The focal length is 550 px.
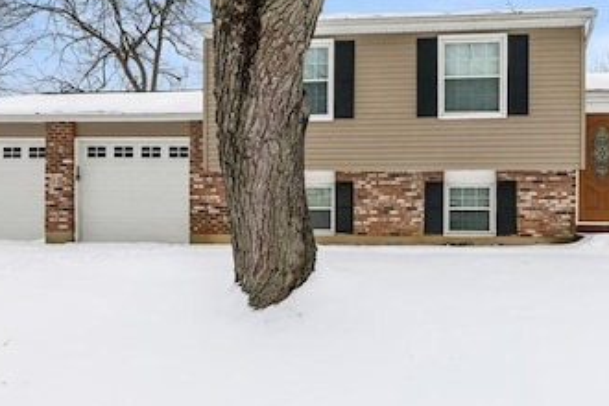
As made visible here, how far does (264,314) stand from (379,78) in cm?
619

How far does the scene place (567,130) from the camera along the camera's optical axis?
29.3 ft

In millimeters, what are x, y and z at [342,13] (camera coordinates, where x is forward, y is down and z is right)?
(10026, -3420, 730)

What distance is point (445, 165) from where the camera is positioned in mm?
9525

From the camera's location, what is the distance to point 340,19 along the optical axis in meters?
9.92

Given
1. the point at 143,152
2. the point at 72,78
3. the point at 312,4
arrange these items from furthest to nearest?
the point at 72,78 → the point at 143,152 → the point at 312,4

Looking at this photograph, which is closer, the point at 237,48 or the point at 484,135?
the point at 237,48

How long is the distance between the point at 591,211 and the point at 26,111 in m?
11.9

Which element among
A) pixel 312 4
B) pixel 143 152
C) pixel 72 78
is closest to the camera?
pixel 312 4

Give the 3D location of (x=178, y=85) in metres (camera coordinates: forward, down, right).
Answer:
(24.59, -4.97, -5.20)

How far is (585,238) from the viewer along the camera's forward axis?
30.1 ft

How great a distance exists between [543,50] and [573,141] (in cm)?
164

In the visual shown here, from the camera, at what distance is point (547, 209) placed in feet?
31.1

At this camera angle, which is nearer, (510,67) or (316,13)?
(316,13)

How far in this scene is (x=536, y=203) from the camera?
376 inches

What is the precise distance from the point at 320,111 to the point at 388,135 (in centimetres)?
137

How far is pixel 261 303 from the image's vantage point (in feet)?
16.7

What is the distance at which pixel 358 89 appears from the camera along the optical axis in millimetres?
10040

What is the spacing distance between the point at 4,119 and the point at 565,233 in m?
11.9

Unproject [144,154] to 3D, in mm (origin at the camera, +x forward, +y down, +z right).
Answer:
(12275, -1023, -3276)

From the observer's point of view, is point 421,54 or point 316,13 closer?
point 316,13

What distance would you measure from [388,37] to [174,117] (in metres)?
4.76

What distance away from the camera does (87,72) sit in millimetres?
24099
